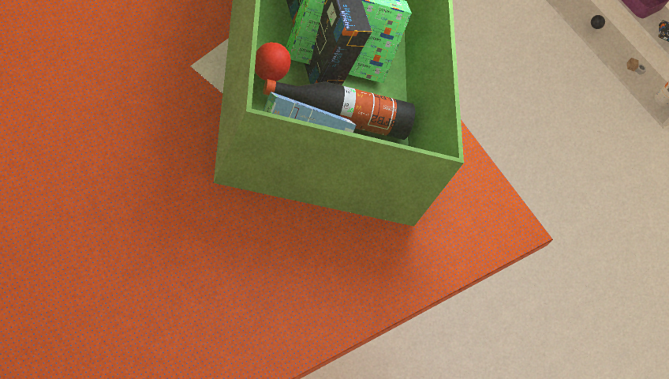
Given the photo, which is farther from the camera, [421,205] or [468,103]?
[468,103]

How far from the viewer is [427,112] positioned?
2000 mm

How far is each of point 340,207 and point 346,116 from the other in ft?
0.627

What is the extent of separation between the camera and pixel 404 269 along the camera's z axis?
190.2 cm

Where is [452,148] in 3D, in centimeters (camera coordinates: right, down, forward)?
(21.4, -7.4, 183.7)

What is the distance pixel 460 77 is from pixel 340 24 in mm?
1781

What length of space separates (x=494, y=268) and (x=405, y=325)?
3.424 ft

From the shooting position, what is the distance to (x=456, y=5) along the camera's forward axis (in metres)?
3.868

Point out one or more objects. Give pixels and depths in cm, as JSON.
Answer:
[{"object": "bottle", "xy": [353, 106], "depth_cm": 198.2}]

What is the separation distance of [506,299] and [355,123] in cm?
135.8

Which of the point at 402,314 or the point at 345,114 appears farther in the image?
the point at 345,114

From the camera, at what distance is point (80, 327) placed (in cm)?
161.7

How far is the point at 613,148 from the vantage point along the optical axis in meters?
3.730

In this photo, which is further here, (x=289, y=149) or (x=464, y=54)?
(x=464, y=54)

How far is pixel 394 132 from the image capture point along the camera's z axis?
6.635ft

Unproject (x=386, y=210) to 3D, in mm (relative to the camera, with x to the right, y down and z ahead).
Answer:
(99, 40, 1921)

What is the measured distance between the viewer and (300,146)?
1.763m

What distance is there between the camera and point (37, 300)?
1.617 metres
